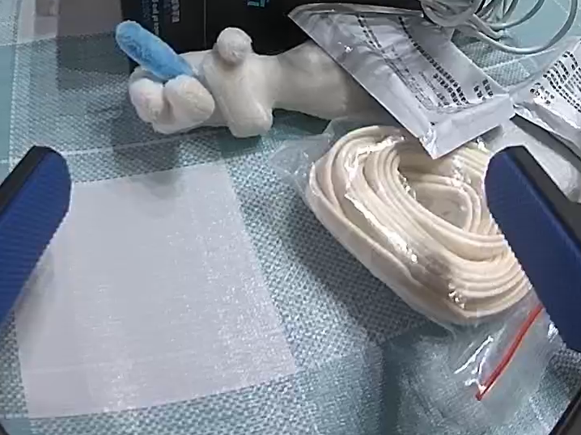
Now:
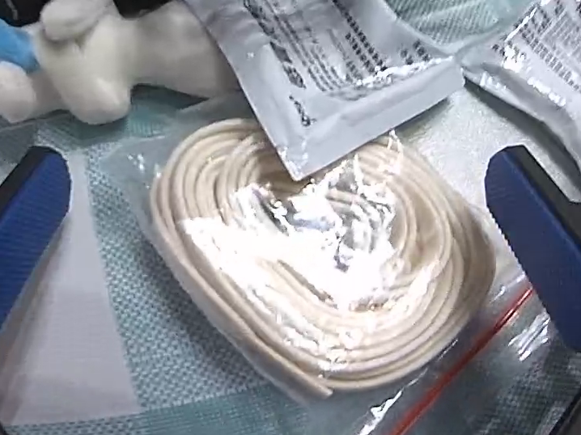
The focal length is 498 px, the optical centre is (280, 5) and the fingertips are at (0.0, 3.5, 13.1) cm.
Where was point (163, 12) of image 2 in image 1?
[298, 51]
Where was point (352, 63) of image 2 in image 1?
[441, 94]
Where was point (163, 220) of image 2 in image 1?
[328, 199]
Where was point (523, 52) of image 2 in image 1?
[551, 95]
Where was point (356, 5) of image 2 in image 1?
[439, 54]
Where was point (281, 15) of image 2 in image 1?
[388, 59]
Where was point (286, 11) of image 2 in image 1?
[390, 57]
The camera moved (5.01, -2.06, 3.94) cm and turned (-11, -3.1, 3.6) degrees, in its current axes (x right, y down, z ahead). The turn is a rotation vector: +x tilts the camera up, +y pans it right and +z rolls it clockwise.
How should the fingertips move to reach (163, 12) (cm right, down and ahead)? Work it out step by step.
In image 1: (298, 51)
Lens distortion: small
With the camera's turn undone = (298, 51) rotated by (11, 3.1, -3.6) degrees = (325, -47)
Parallax in x = 325 - 163 = 162 px
Pixels from centre = 325 - 280 = 45 px
Depth = (focal length * move right - pixels from centre * move ahead) / parallax = (498 * 5.01 - 45 * 3.94) / 162 = (2494.98 - 177.3) / 162 = 2317.68 / 162 = 14.3 cm
Right of the camera = (x - centre x) * depth / focal length = (163 - 280) * 14.3 / 498 = -3.4 cm
Down from the camera = (y - centre y) * depth / focal length = (12 - 5) * 14.3 / 498 = 0.2 cm
From the fingertips = (right, down, depth) - fingertips = (-3.4, 0.2, 14.3) - (0.0, 3.5, 13.1) = (-3.4, -3.3, 1.2) cm
Between the fingers? no
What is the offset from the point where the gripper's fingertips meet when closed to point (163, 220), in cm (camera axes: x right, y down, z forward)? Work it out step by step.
In image 1: (328, 199)
Lens distortion: noticeable, but triangulation still works here
With the camera's turn undone = (328, 199) rotated by (11, 3.1, -3.6) degrees = (361, 92)
Parallax in x = 361 - 163 = 198 px
Pixels from centre = 361 - 280 = 81 px
Depth = (focal length * move right - pixels from centre * move ahead) / parallax = (498 * 5.01 - 81 * 3.94) / 198 = (2494.98 - 319.14) / 198 = 2175.84 / 198 = 11.0 cm
Right of the camera: about -2.8 cm
Down from the camera: about 5.2 cm
From the fingertips = (right, down, depth) - fingertips = (-2.8, 5.2, 11.0) - (0.0, 3.5, 13.1) = (-2.8, 1.7, -2.1) cm
Between the fingers? maybe
